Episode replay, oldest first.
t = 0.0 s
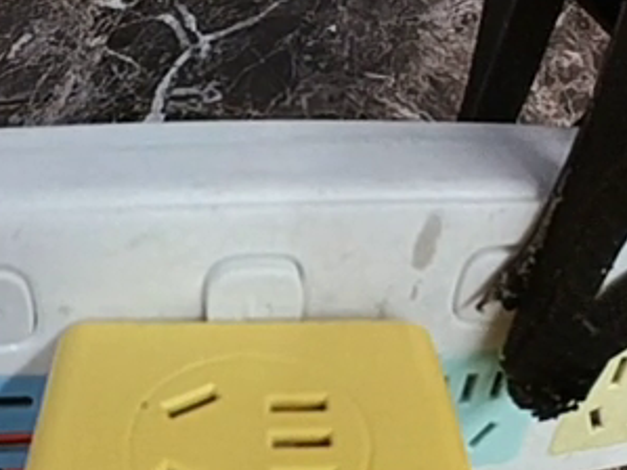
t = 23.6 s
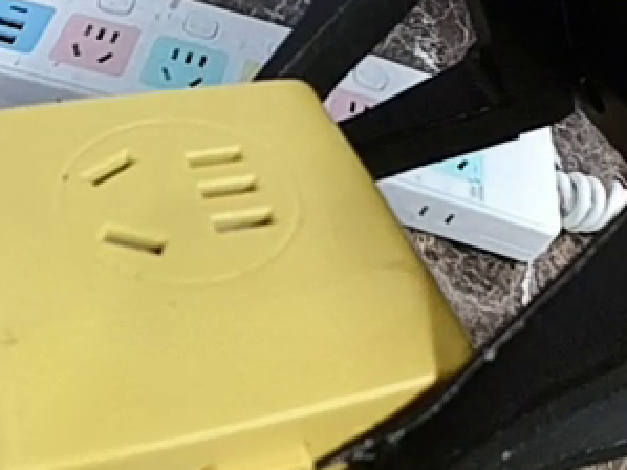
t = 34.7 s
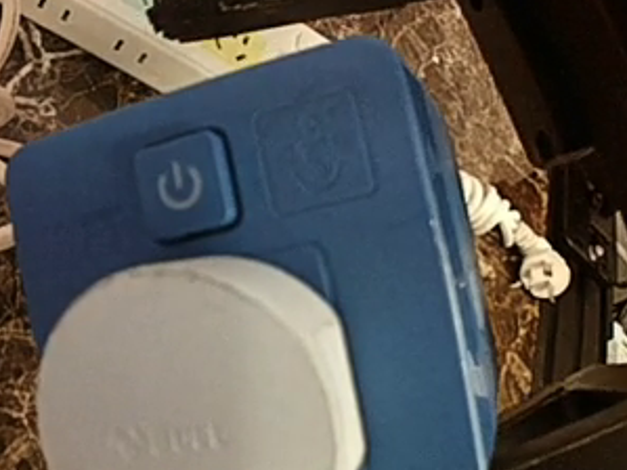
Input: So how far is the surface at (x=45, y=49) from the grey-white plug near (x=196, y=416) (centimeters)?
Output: 28.9 cm
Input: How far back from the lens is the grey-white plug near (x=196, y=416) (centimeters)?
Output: Approximately 7.1 cm.
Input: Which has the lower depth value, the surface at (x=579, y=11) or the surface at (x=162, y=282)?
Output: Should be the surface at (x=162, y=282).
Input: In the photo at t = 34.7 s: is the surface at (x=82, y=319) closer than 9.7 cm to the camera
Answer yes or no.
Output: yes
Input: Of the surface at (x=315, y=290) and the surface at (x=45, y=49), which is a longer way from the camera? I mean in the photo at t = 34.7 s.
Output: That would be the surface at (x=45, y=49).
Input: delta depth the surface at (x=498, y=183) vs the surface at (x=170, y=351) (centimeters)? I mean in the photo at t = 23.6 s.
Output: By about 25.3 cm.
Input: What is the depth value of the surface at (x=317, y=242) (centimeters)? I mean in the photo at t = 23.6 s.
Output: Close to 8.7 cm.
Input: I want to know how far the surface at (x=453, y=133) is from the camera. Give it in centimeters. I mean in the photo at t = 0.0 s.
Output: 12.0 cm, roughly.
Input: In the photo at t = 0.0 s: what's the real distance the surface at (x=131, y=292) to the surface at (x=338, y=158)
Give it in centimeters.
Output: ~3.7 cm
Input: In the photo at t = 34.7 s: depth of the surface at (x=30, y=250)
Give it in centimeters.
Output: Maybe 9.6 cm.
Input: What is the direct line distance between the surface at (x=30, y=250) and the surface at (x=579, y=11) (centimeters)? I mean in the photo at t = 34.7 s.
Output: About 11.5 cm apart.
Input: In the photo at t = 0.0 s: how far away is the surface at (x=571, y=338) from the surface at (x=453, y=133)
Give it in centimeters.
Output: approx 3.9 cm
